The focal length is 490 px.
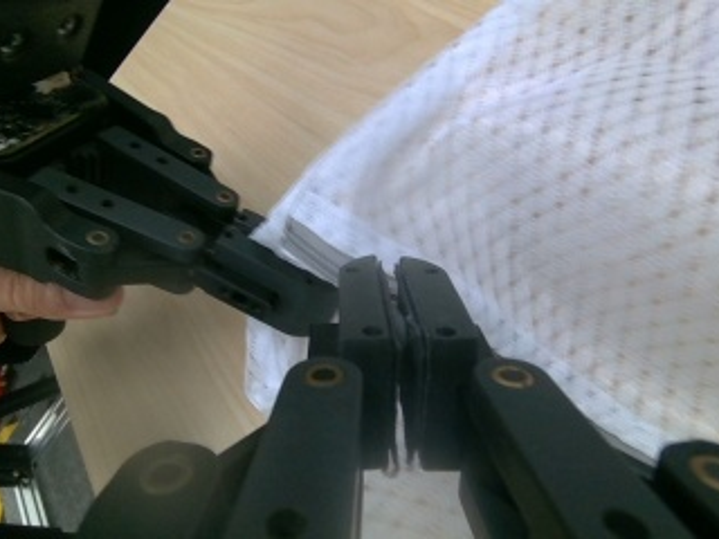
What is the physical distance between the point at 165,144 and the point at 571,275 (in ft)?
0.421

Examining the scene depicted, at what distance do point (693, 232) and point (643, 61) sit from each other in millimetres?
59

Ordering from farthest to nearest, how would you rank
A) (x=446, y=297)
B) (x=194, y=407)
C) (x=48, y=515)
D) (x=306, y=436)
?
(x=48, y=515), (x=194, y=407), (x=446, y=297), (x=306, y=436)

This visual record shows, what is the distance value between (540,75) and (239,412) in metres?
0.174

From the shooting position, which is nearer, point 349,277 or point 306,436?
point 306,436

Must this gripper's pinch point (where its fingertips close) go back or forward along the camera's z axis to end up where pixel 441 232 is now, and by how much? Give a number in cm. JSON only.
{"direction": "forward", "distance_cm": 3.5}

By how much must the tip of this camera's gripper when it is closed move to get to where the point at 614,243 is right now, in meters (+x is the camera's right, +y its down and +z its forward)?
(0.066, -0.014, 0.027)

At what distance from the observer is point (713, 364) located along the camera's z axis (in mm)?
128

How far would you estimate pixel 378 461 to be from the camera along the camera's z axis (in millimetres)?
78

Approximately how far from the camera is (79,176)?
0.135m

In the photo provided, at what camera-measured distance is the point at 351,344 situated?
7.5 centimetres

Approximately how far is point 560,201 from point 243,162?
0.174m

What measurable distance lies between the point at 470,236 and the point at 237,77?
212mm

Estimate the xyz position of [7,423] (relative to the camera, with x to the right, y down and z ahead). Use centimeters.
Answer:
(-104.5, 45.8, 141.0)

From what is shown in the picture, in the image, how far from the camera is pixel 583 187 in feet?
0.467

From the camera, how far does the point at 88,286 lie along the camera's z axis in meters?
0.116

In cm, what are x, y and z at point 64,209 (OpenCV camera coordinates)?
(-6.9, -1.4, 11.1)

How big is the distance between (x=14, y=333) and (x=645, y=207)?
0.217 m

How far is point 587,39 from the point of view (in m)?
0.160

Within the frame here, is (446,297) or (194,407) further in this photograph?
(194,407)

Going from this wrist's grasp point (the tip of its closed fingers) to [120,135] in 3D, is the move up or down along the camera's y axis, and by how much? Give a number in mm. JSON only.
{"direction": "up", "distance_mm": 46}

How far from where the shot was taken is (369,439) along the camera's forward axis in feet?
0.255

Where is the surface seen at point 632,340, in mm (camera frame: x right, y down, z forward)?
(75, 19, 136)

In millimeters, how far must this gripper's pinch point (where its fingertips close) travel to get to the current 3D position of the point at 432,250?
39

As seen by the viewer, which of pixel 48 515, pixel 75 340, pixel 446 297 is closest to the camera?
pixel 446 297

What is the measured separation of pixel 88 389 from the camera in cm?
26.7

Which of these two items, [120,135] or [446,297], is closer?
[446,297]
